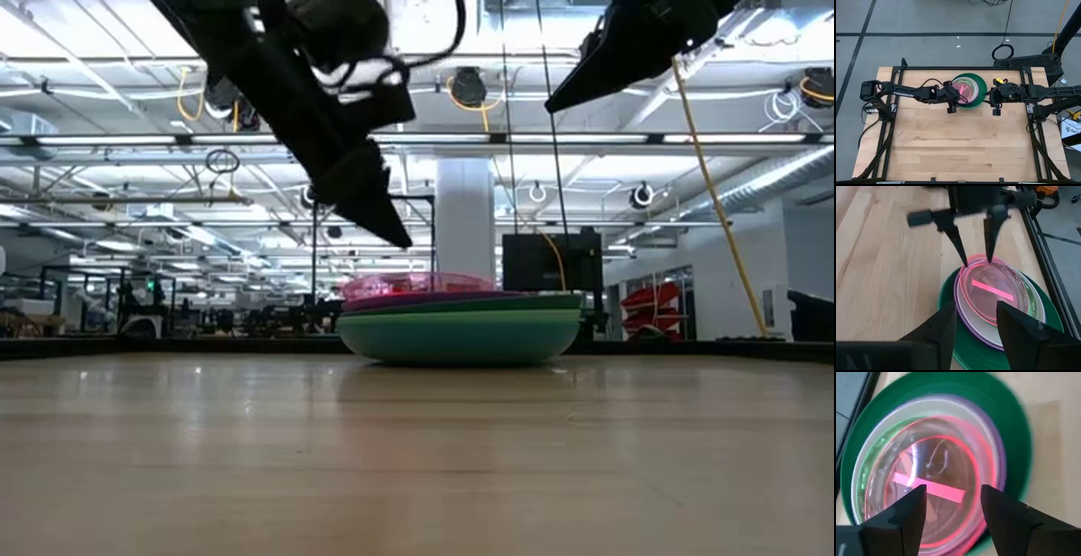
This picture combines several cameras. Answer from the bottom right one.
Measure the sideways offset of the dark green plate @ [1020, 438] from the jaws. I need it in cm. 7.3 cm to the right
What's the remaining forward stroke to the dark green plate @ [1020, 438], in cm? ~7.3 cm
